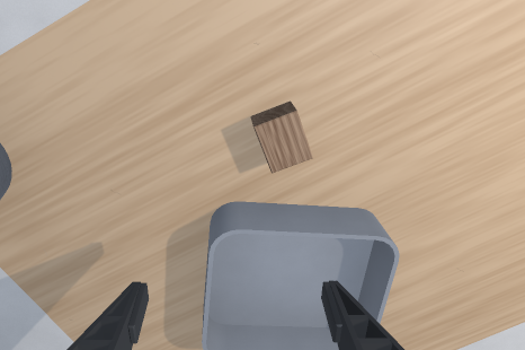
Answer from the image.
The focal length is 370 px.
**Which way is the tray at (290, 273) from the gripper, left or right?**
right

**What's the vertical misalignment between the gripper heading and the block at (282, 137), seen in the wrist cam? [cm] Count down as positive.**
-1.6

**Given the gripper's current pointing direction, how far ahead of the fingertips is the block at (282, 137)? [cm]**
9.5

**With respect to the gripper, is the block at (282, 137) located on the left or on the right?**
right

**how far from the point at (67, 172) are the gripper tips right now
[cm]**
15.3

